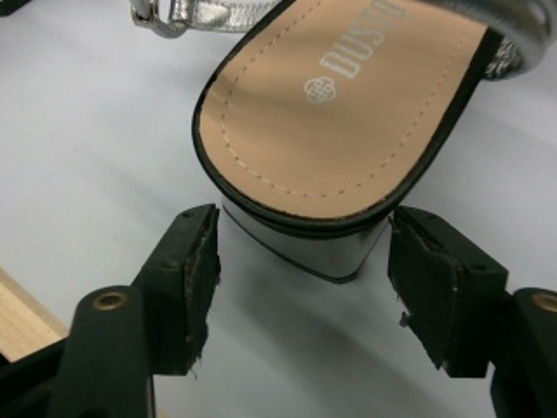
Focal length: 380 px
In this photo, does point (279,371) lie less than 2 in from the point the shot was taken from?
no
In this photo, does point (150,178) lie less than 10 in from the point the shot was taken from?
yes
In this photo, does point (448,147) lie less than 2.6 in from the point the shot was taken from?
no
